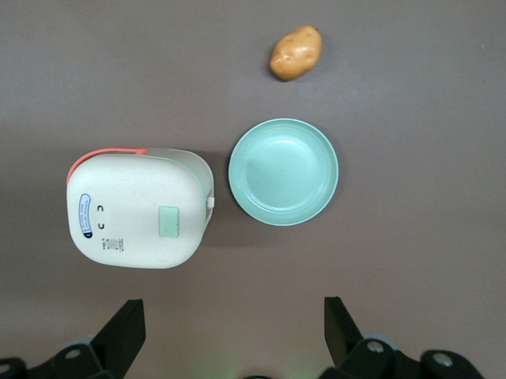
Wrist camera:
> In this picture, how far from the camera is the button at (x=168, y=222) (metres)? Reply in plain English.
The button at (x=168, y=222) lies at roughly 0.411 metres from the camera.
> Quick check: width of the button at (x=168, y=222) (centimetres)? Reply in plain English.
The button at (x=168, y=222) has a width of 2.6 centimetres.
